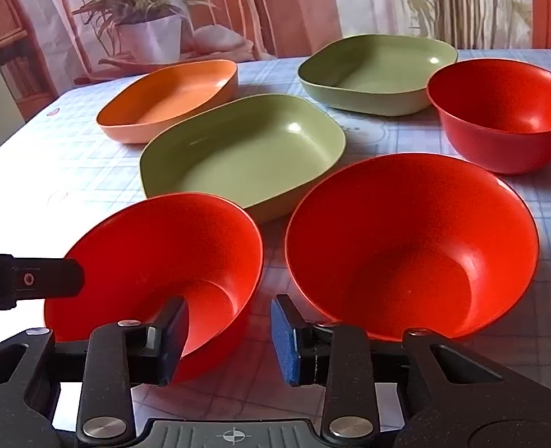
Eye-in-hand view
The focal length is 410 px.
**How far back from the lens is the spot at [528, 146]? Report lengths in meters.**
It's about 0.226 m away.

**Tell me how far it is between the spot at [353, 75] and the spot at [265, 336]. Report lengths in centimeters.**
roughly 32.0 cm

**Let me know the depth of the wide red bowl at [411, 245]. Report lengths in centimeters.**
The depth is 23.5 cm.

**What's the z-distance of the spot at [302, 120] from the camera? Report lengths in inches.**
13.5 in or so.

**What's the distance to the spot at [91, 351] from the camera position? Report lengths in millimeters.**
That's 79 mm.

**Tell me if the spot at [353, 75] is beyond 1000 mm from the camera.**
No

